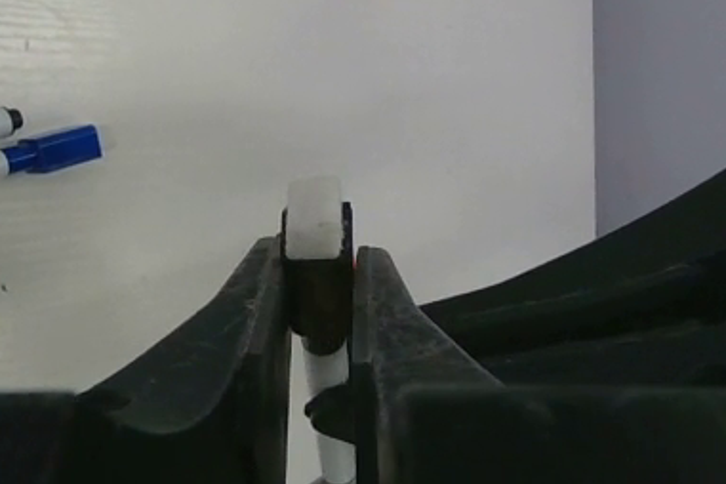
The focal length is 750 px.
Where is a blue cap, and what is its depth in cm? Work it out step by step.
Position in the image: (75, 145)
Endpoints: (9, 162), (98, 141)
Apparent size = √((98 - 9)² + (162 - 141)²) = 91 px
Real size ≈ 2.9 cm
Depth = focal length × real size / apparent size = 750 × 2.9 / 91 = 23.9 cm
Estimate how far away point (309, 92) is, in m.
0.370
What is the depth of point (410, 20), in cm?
44.6
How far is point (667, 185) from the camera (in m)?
0.752
